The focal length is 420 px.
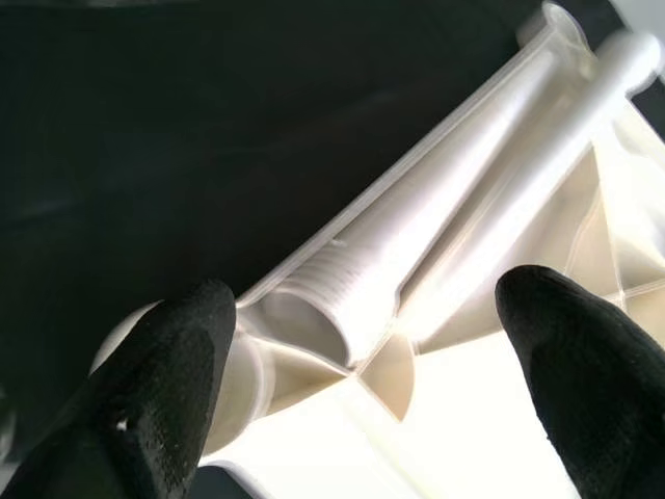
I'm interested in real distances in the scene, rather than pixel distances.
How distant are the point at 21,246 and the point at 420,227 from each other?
0.164 metres

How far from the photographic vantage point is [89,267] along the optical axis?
17.2cm

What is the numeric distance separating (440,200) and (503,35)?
24.9 cm

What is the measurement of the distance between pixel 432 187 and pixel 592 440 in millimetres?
152

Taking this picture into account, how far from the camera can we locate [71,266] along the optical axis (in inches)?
6.66

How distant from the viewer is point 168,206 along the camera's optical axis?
0.195 meters

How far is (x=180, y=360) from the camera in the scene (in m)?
0.070

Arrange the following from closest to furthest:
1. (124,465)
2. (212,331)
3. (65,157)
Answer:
(124,465) < (212,331) < (65,157)

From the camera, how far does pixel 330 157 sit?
0.242 meters

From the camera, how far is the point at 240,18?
0.813 ft

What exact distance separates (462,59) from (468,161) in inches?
5.85

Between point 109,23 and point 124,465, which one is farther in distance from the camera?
point 109,23

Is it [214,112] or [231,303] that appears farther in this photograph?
[214,112]

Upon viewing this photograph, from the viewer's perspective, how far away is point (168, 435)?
0.066m

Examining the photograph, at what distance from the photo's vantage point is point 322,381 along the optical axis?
0.147 metres

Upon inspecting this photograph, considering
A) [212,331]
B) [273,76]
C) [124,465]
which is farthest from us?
[273,76]

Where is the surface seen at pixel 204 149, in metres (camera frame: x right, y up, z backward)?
(-0.065, 0.049, -0.212)

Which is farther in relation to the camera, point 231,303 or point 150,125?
point 150,125

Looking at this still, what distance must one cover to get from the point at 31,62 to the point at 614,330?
23.7 cm

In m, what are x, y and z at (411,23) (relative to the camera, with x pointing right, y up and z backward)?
(0.058, 0.168, -0.319)

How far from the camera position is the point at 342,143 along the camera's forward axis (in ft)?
0.816

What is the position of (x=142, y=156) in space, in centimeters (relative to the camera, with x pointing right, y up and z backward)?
(-9.0, 4.2, -19.7)

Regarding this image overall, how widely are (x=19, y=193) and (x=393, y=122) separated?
202 millimetres
